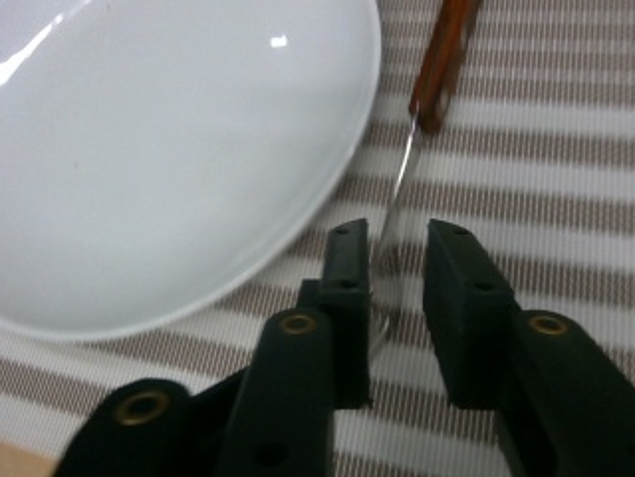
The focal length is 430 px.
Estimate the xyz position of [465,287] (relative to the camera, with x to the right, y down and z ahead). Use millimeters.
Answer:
(27, 9, 75)

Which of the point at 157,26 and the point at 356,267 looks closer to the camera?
the point at 356,267

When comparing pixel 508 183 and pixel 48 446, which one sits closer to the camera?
pixel 508 183

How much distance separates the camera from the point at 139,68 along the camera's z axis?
20.3 centimetres

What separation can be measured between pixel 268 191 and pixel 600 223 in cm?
11.3

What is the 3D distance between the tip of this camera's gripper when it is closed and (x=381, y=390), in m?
0.047

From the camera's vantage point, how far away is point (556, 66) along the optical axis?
149 millimetres

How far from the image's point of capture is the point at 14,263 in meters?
0.179

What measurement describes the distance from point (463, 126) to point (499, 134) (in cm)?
1.3

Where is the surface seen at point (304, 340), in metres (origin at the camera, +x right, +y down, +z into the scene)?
(-0.002, 0.016, 0.069)

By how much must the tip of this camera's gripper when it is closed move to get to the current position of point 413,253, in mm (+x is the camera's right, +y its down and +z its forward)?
(12, -2, 25)

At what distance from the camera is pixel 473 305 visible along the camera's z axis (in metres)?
0.074

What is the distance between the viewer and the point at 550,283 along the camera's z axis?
0.128 m

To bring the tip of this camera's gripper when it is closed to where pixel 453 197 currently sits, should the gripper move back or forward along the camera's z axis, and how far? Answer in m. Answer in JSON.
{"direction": "forward", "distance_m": 0.035}

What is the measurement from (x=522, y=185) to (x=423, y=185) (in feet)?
0.109

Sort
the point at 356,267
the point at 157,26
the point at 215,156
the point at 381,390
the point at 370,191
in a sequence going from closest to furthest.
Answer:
1. the point at 356,267
2. the point at 381,390
3. the point at 370,191
4. the point at 215,156
5. the point at 157,26

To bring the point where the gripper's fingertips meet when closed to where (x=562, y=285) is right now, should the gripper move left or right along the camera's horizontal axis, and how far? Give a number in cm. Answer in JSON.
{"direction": "right", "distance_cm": 5.7}

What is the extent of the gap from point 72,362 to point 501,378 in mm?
158

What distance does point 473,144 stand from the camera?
150mm

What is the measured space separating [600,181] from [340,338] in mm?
109

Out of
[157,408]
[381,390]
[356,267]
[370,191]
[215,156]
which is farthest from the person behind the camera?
[215,156]

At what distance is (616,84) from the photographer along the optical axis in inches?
5.55

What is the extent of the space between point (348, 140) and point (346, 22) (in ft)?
0.182

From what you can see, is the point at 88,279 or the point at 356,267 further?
the point at 88,279

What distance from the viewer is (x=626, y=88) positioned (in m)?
0.139

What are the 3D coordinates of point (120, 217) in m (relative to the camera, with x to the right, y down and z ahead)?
(-0.079, -0.008, 0.180)

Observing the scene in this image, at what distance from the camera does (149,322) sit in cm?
14.5
